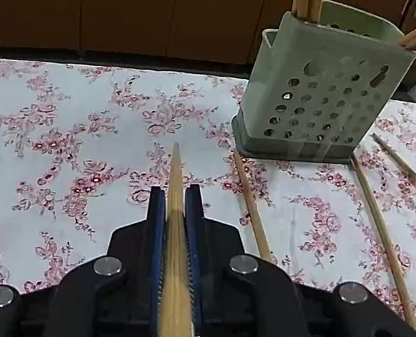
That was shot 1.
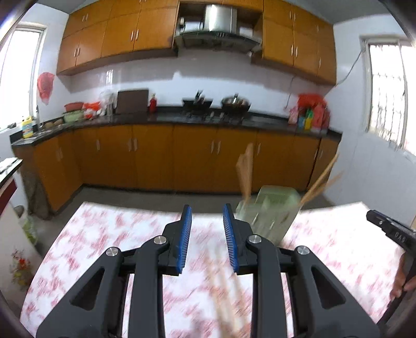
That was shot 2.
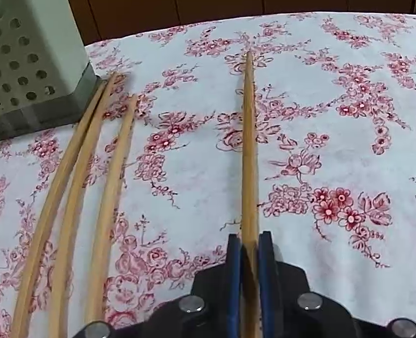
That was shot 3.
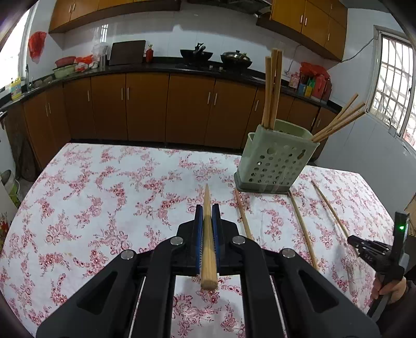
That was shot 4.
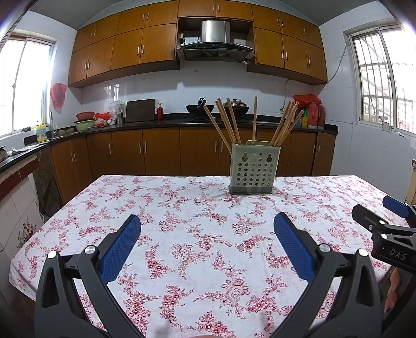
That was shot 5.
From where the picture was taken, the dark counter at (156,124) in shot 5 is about 1.474 m away.
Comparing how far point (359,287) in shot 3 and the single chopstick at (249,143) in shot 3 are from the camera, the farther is the single chopstick at (249,143) in shot 3.
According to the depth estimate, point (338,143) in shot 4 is 1.430 m from the camera.
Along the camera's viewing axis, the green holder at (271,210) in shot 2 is 0.281 m out.
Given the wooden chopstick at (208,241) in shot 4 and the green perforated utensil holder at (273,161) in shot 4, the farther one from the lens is the green perforated utensil holder.
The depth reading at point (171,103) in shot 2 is 1.736 m.
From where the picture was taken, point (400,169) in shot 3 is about 0.141 m away.
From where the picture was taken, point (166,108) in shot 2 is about 1.754 m away.
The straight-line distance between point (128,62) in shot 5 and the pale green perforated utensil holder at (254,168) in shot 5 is 1.872 m.
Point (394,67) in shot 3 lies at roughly 0.203 m from the camera.
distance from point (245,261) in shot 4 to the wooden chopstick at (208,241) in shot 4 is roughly 0.030 m
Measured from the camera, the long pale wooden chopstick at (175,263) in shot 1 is 0.097 m away.
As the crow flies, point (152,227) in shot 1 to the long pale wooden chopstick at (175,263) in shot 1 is 0.013 m.
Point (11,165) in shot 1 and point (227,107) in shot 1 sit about 0.222 m from each other.
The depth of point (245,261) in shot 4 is 0.064 m.
